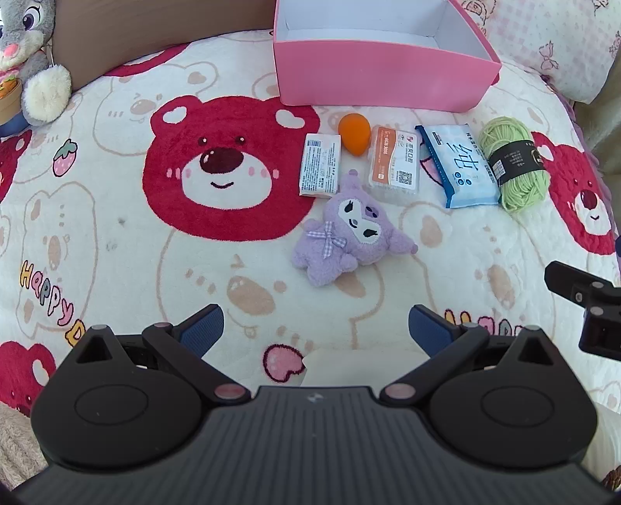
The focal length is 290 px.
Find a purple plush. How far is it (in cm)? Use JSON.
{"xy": [356, 234], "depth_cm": 26.4}
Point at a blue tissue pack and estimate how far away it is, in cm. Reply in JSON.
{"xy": [469, 181], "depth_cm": 30.1}
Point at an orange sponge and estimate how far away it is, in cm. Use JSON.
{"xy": [354, 128], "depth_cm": 32.0}
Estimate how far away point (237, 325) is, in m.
0.262
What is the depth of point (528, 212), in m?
0.309
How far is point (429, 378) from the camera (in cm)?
6.4
